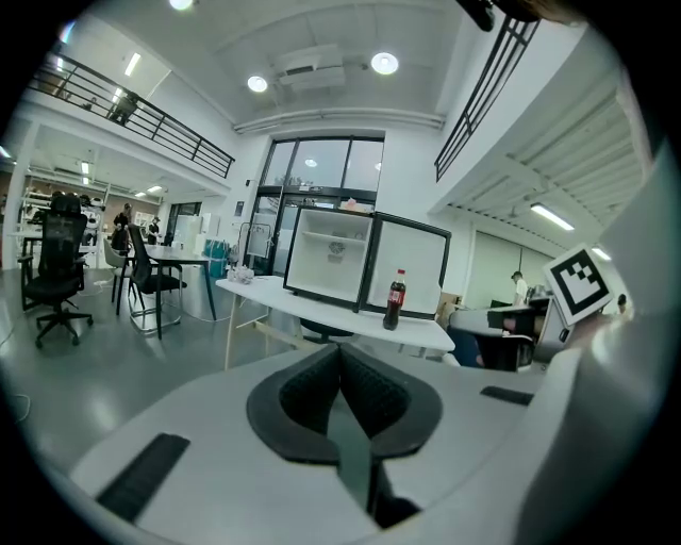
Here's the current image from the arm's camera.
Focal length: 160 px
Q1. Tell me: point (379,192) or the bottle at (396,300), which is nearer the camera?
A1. bottle at (396,300)

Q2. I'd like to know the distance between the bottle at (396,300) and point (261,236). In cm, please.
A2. 442

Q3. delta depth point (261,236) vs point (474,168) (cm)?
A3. 273

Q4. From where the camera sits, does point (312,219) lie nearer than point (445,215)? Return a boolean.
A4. true

